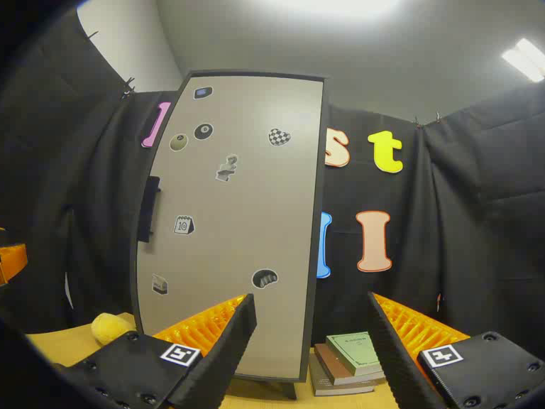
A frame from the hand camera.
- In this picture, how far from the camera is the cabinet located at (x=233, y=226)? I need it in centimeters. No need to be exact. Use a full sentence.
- Looking through the camera, the cabinet located at (x=233, y=226) is about 43cm away.
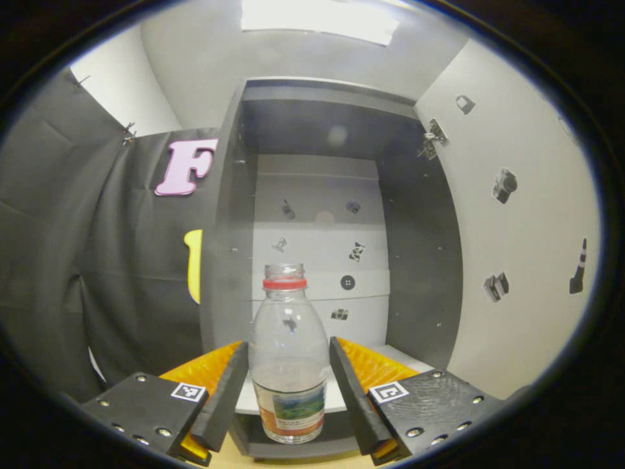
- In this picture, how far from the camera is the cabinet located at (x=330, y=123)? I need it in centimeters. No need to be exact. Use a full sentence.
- Looking through the camera, the cabinet located at (x=330, y=123) is about 41cm away.
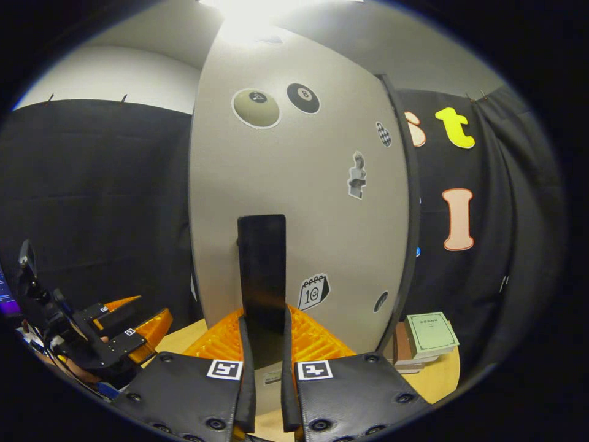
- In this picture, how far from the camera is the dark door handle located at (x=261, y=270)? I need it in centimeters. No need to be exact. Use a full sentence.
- Looking through the camera, the dark door handle located at (x=261, y=270) is about 11cm away.
